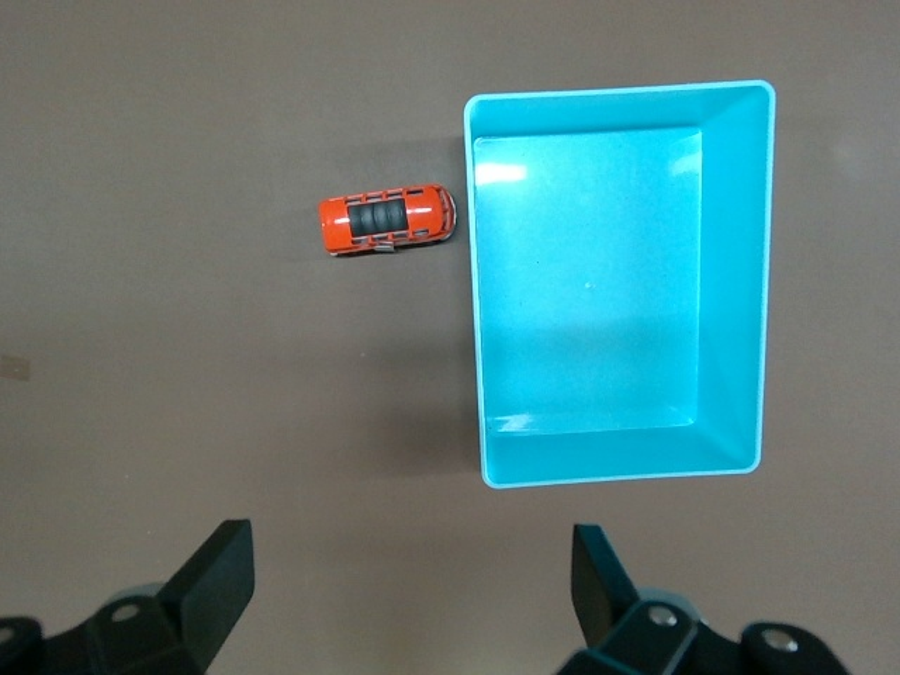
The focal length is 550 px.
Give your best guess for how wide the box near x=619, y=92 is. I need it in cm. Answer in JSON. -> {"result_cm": 25.3}
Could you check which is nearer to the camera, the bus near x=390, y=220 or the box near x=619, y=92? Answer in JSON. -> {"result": "box"}
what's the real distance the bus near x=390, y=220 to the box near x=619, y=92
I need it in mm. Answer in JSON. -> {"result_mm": 207}
